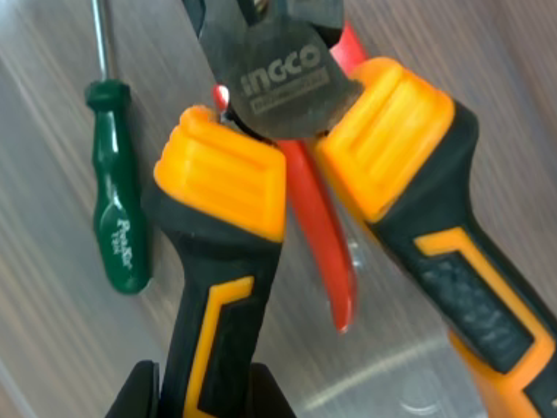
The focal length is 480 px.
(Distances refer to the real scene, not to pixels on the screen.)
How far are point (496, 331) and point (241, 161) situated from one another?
0.147 ft

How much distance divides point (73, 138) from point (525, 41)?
166mm

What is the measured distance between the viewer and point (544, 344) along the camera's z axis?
2.97 inches

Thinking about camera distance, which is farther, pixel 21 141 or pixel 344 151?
pixel 21 141

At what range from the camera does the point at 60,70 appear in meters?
0.165

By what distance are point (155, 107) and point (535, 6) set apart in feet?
0.454

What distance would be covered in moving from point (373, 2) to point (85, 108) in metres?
0.110

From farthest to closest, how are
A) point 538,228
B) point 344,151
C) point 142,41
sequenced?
point 538,228 > point 142,41 > point 344,151

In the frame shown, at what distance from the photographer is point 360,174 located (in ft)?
0.227

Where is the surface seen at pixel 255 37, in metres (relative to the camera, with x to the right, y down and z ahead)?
(-0.004, -0.025, 0.069)

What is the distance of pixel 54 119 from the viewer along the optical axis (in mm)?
167

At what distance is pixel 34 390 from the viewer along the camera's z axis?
18.0 centimetres

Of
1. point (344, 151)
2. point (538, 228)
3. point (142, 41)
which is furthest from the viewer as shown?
point (538, 228)

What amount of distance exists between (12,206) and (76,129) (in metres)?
0.040

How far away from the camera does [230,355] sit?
7.2 cm

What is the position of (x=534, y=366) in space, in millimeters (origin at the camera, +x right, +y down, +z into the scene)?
(37, 23, 75)

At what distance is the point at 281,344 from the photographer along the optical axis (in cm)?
18.8

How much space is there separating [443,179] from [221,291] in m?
0.035

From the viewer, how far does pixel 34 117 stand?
0.545 feet

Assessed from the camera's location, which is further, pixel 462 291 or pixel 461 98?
pixel 461 98

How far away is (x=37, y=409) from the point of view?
0.182 meters

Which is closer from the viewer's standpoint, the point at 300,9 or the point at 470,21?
the point at 300,9

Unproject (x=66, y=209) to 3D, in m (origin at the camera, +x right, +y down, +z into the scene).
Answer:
(-0.081, 0.000, 0.172)
